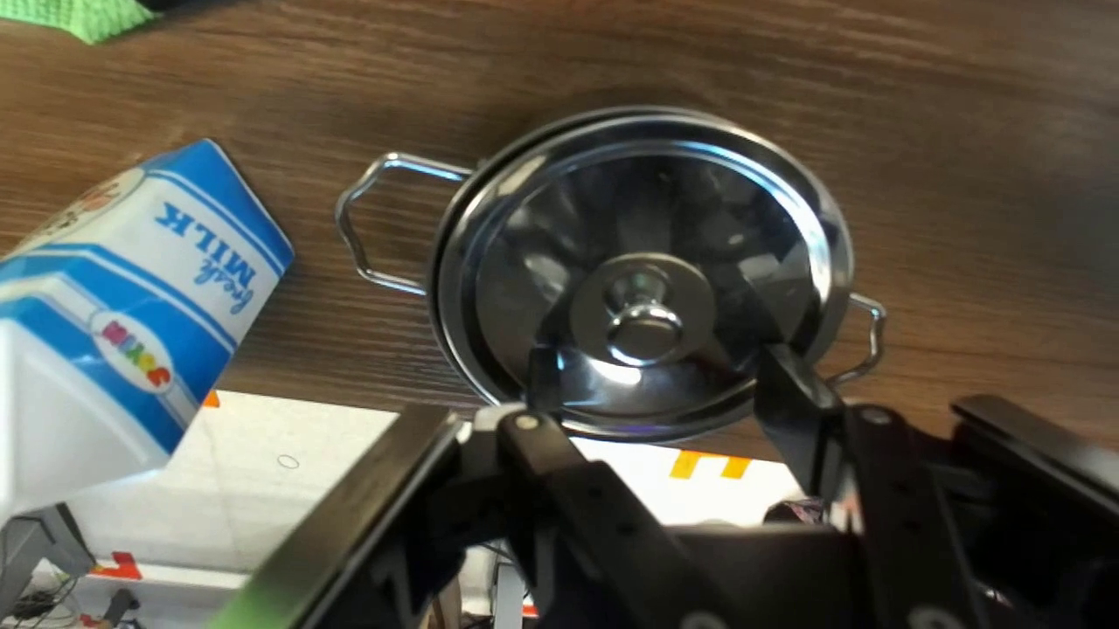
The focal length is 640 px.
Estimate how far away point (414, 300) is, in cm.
21.1
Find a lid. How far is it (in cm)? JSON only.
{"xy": [647, 252], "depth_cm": 16.4}
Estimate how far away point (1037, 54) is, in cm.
15.9
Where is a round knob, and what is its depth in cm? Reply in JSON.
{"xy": [647, 328], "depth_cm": 17.1}
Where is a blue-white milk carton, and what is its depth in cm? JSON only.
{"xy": [137, 282], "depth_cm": 13.2}
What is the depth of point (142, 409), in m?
0.124
